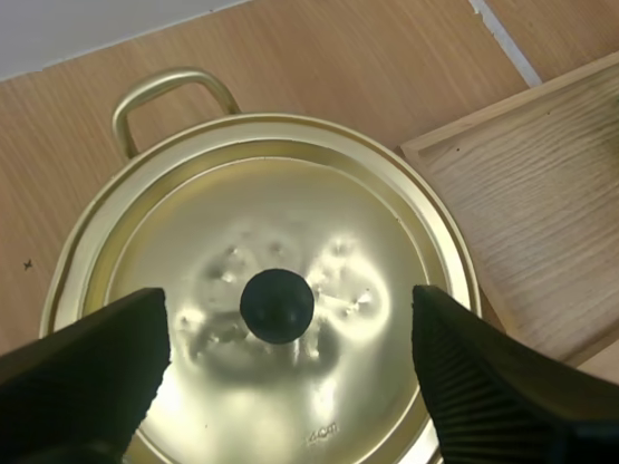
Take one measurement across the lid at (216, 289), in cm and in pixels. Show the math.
Real size: about 16.9 cm
Edge pixels: (52, 289), (474, 289)
Size in pixels = 474 - 52 = 422 px
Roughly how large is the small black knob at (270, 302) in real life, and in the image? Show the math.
Real size: about 2.7 cm
Edge pixels: (244, 289), (310, 322)
Size in pixels = sqrt((310 - 244)^2 + (322 - 289)^2) = 74 px
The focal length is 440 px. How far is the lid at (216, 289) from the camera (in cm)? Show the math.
Depth = focal length * real size / size in pixels = 440 * 16.9 / 422 = 17.6 cm
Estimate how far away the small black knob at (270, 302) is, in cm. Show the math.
Depth = focal length * real size / size in pixels = 440 * 2.7 / 74 = 16.1 cm
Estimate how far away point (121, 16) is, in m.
0.264
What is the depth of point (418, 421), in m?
0.168
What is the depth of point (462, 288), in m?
0.186
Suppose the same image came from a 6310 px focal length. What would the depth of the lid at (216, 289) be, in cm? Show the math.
Depth = focal length * real size / size in pixels = 6310 * 16.9 / 422 = 252.7 cm
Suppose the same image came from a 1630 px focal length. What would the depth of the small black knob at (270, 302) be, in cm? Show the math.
Depth = focal length * real size / size in pixels = 1630 * 2.7 / 74 = 59.5 cm
